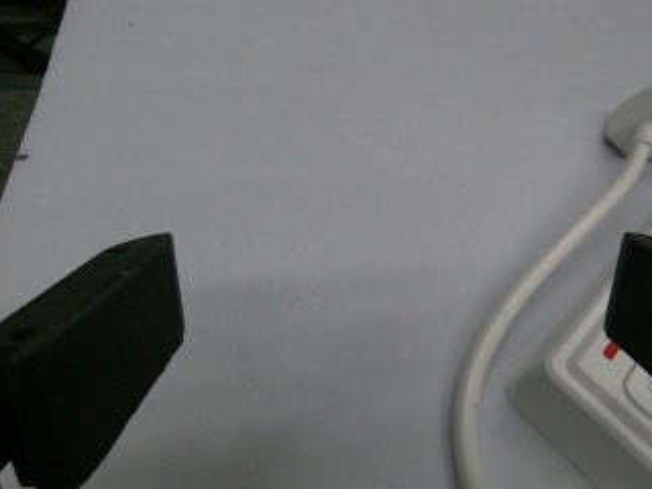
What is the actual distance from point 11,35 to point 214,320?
1484mm

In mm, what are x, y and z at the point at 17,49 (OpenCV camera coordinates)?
(-760, -482, 1159)

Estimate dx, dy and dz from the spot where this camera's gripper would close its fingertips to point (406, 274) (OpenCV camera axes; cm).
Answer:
(1.0, 0.9, 5.2)

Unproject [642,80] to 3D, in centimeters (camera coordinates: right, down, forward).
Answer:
(20.5, -10.6, 26.7)

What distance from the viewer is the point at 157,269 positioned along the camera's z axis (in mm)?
83

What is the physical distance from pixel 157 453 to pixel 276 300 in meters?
0.055

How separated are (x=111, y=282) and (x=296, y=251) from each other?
9.3 cm

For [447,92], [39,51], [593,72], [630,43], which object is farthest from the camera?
[39,51]

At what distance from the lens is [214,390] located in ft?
0.433

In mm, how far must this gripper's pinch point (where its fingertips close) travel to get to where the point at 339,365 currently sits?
49

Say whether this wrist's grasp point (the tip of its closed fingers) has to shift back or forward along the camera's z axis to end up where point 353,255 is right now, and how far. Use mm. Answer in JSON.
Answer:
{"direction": "forward", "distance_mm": 54}

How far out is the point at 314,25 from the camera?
0.254 metres

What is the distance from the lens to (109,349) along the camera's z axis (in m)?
0.070

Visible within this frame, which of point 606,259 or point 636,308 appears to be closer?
point 636,308

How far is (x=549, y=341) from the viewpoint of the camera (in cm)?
13.8

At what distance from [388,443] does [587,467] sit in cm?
5.9

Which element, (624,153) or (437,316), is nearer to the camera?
(437,316)

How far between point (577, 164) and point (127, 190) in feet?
0.670

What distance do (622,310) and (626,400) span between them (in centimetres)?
4.5

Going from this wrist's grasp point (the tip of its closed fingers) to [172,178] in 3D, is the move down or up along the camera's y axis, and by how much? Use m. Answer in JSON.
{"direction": "up", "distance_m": 0.028}

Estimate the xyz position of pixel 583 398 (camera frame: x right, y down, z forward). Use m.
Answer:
(0.070, 0.042, 0.114)

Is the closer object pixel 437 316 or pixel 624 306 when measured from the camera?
pixel 624 306

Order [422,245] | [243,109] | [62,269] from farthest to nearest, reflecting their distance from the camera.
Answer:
[243,109] > [422,245] > [62,269]

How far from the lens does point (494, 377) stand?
141mm

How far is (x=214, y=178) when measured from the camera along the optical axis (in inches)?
7.06

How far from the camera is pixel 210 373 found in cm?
13.5

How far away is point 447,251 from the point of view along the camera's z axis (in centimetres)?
17.0
